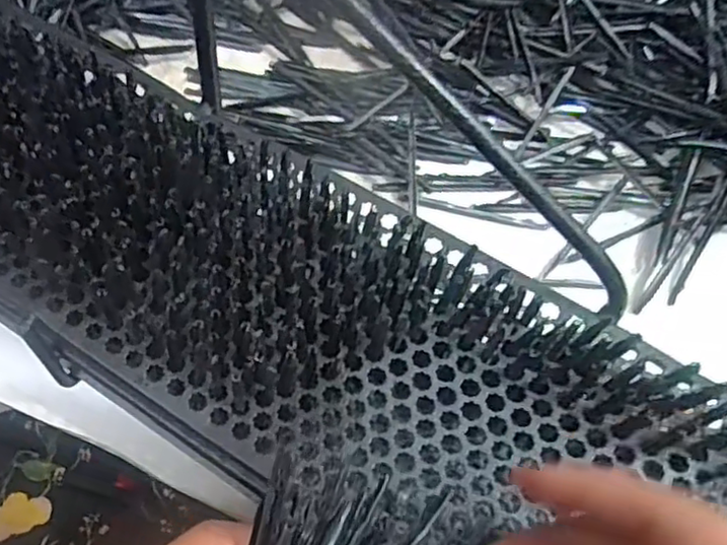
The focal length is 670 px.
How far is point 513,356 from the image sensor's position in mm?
307

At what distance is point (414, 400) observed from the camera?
0.293 m

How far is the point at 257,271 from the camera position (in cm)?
30.4

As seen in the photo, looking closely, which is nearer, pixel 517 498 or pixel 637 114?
pixel 517 498

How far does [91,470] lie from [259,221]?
0.594 feet

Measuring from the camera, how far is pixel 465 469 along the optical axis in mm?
280

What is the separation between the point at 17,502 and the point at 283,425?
181 mm

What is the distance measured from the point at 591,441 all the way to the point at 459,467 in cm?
5.6

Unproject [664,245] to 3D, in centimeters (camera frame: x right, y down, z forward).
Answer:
(17.0, -1.2, 43.7)

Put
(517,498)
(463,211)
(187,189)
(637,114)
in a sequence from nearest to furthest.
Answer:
(517,498)
(187,189)
(463,211)
(637,114)

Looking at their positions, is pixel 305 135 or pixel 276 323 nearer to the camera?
pixel 276 323

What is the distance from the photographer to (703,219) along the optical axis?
441 millimetres

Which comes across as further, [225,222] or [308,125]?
[308,125]

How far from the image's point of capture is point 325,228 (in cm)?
32.3

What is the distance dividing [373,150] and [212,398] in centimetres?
22.0

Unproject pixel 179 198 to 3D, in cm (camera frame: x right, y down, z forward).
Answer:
(-8.4, -3.4, 30.0)

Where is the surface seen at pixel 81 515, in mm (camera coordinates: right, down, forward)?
(-156, 135, 337)

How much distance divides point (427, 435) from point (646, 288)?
0.203m

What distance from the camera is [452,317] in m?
0.311

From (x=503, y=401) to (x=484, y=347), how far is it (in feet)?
0.083

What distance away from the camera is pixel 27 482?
346 mm

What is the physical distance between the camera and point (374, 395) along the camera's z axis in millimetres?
293

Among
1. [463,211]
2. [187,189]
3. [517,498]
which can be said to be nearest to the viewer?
[517,498]
